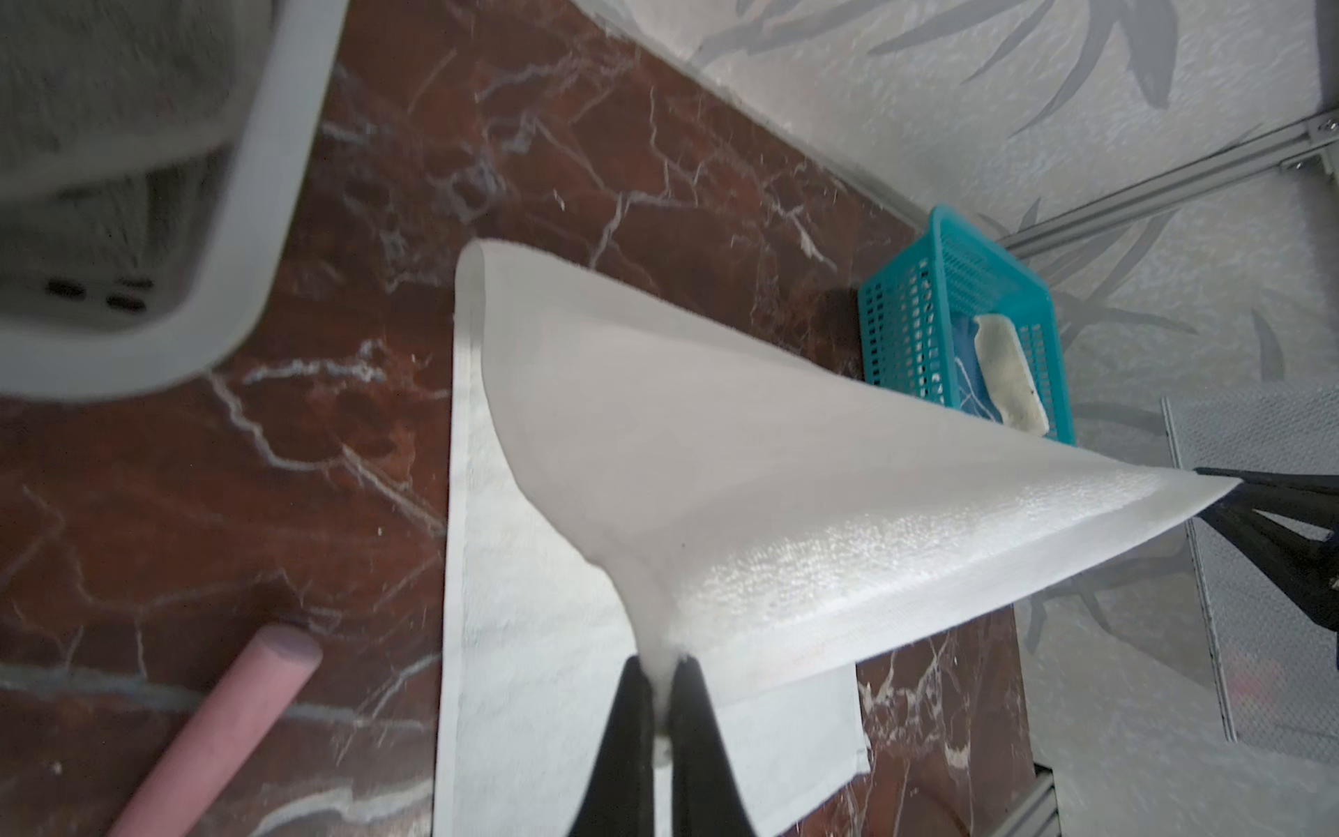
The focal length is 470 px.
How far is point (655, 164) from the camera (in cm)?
37.8
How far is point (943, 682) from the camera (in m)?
0.53
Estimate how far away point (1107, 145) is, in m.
0.57
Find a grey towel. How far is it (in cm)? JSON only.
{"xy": [127, 79], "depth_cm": 15.3}
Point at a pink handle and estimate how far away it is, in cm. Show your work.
Position in the image: (262, 681)
Edge pixels: (189, 720), (243, 763)
Size in pixels = √((243 − 189)² + (763 − 720)²) = 69 px
Physical size ≈ 2.4 cm
Distance = focal length × physical size / size in pixels = 470 × 2.4 / 69 = 16.3 cm
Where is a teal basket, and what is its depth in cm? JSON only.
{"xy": [913, 306], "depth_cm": 46.0}
